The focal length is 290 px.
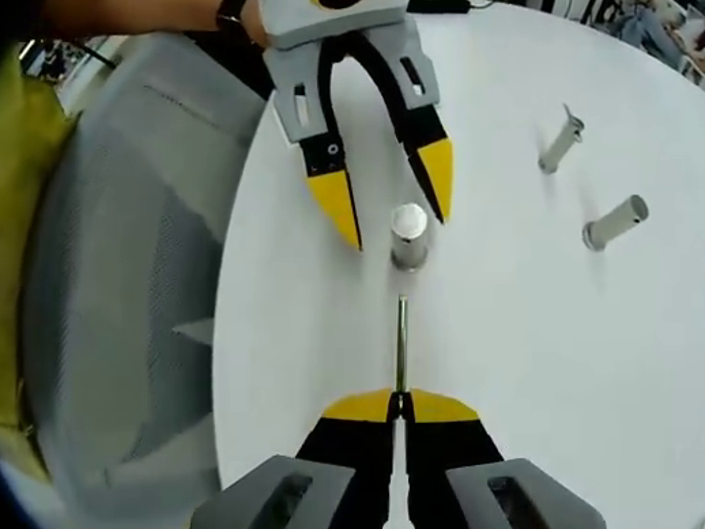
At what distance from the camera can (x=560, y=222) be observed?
0.186 meters

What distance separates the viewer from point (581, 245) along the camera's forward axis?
0.582 feet

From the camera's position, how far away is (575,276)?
17.3cm

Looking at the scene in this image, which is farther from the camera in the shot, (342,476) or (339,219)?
(339,219)

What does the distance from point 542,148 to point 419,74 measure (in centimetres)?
15.3

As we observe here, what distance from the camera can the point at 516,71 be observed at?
23.6 centimetres

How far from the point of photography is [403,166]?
223mm

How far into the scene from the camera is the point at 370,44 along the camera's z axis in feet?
0.414

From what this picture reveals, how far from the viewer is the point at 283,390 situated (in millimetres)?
193

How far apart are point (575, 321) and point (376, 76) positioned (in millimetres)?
217

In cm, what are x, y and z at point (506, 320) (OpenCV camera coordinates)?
(10.6, 3.9, 17.7)

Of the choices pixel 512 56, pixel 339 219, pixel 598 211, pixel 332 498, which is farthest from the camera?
pixel 512 56

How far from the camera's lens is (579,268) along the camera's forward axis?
174mm

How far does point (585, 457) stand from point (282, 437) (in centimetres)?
24.0

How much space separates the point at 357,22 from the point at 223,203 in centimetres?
25.8

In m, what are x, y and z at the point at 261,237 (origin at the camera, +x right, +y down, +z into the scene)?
(-0.075, -0.022, 0.229)

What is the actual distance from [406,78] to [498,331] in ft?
0.563

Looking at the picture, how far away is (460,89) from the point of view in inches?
9.37

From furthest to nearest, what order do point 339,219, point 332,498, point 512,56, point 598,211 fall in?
point 512,56, point 598,211, point 339,219, point 332,498

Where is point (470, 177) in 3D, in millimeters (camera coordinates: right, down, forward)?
(93, -70, 210)

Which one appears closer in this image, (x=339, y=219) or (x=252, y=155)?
(x=339, y=219)

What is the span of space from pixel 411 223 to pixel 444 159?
43 mm

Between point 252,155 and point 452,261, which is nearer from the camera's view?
point 452,261
